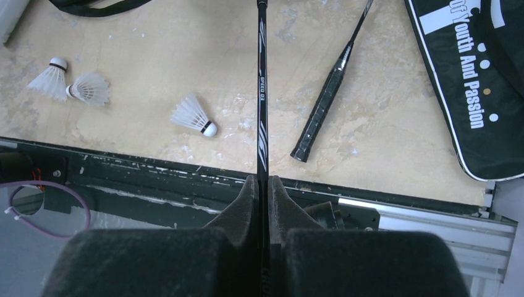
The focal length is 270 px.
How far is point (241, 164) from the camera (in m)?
0.486
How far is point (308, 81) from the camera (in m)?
0.456
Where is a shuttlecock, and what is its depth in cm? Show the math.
Location: (48, 83)
Endpoints: (46, 95), (60, 58)
Size in pixels = √((60 − 46)² + (95 − 58)²) = 40 px
Real size ≈ 7.8 cm
Distance = focal length × real size / size in pixels = 270 × 7.8 / 40 = 52.6 cm
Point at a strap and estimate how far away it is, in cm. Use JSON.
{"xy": [499, 55], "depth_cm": 37.2}
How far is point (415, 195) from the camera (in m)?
0.438
